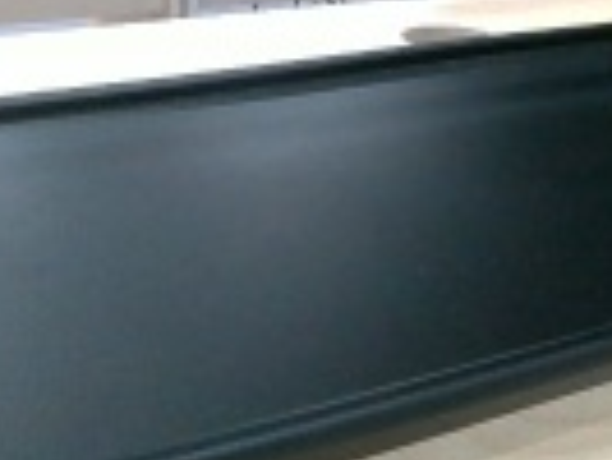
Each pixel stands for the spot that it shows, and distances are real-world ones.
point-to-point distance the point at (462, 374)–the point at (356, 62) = 189 mm
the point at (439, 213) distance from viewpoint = 248 mm
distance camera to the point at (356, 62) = 346 mm
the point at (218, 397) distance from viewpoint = 174 mm
